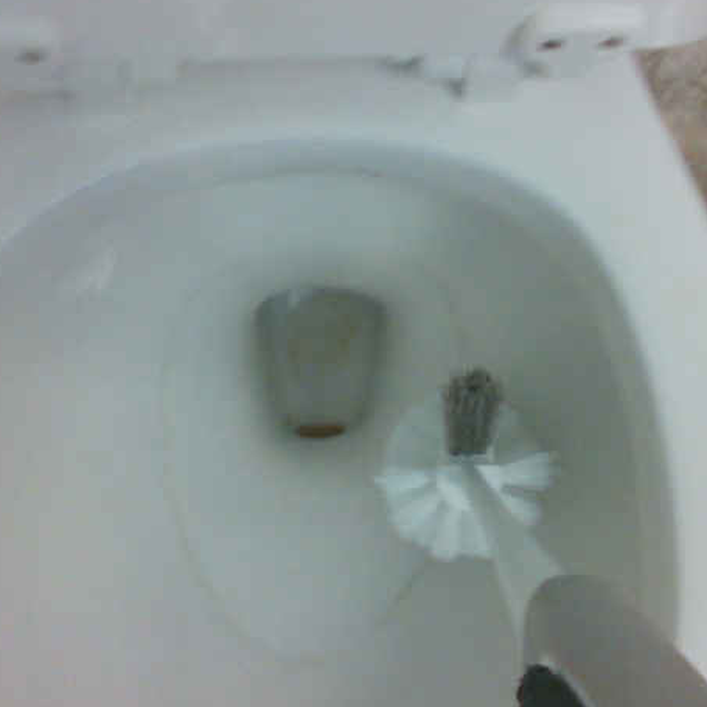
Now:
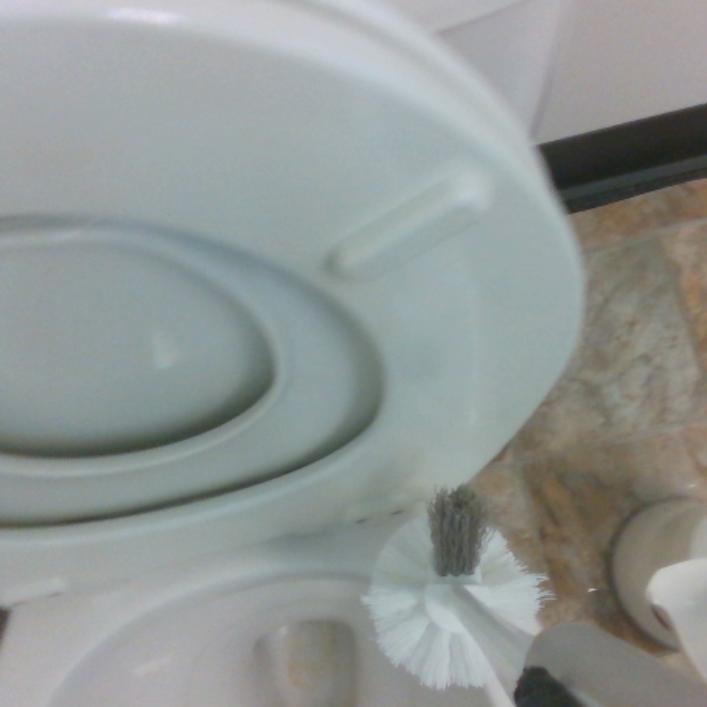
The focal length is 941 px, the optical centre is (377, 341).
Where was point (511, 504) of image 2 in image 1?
hidden
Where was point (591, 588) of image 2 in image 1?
hidden
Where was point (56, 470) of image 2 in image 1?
out of view
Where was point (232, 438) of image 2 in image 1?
out of view
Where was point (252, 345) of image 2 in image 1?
out of view
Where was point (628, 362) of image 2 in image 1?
out of view
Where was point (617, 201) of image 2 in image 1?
out of view
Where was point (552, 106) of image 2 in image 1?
out of view
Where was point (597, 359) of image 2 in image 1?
out of view
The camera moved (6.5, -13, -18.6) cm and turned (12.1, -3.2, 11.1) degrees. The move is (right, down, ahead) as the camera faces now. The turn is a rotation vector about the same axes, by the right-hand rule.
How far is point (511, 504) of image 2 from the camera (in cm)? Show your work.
Same point in image 1: hidden, so can't triangulate
Estimated depth ≈ 92.2 cm
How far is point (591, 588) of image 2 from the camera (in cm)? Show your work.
Same point in image 1: hidden, so can't triangulate
Estimated depth ≈ 89.3 cm
